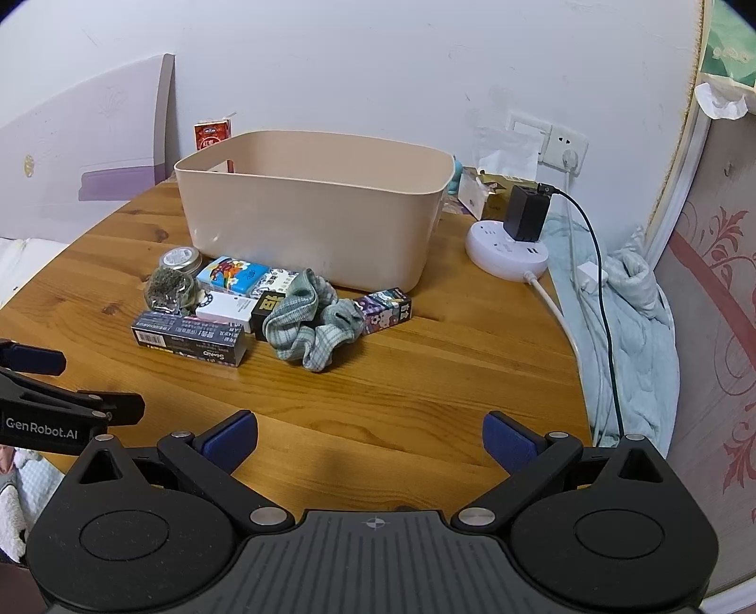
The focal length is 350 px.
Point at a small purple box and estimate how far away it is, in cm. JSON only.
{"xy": [384, 309], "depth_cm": 30.5}
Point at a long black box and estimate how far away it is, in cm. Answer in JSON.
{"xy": [189, 341], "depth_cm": 26.0}
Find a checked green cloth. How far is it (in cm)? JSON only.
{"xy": [307, 326], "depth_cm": 26.3}
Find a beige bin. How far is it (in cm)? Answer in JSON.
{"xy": [312, 226], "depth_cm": 29.9}
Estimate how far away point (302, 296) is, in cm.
26.3
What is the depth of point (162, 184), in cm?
56.9
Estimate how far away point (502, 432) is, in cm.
11.3
